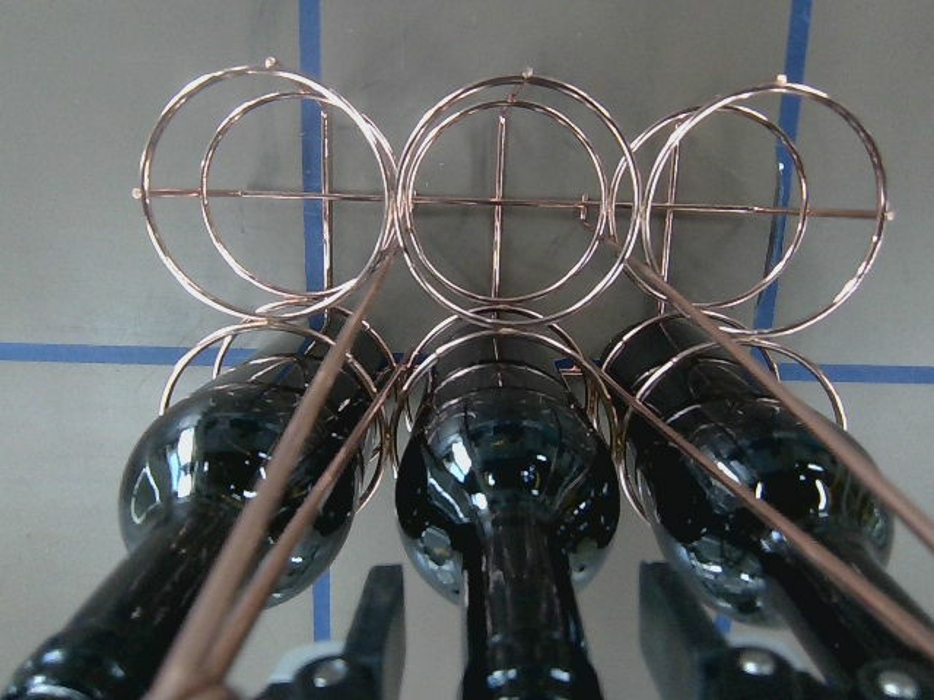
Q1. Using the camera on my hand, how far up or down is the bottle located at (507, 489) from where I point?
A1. up by 1.9 centimeters

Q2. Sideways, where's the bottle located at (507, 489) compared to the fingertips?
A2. left by 0.2 centimeters

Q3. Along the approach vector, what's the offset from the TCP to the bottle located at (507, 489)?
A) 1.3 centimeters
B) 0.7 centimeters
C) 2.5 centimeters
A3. C) 2.5 centimeters

